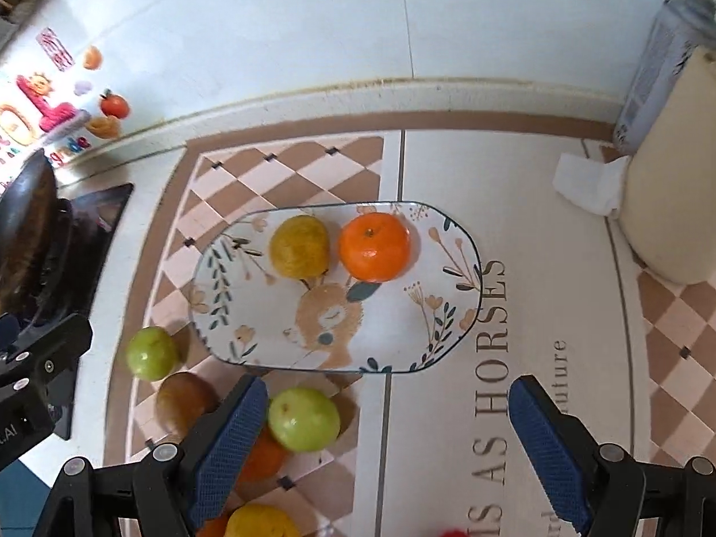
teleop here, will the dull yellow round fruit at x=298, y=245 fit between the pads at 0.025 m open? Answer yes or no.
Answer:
No.
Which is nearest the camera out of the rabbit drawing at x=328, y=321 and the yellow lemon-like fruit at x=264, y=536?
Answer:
The yellow lemon-like fruit.
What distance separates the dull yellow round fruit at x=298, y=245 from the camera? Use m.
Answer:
Roughly 0.29 m.
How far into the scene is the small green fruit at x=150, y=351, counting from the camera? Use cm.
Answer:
Roughly 28 cm.
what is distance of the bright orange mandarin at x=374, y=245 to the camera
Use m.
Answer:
Roughly 0.28 m.
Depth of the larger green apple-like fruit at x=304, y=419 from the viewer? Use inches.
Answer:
Roughly 9 in.
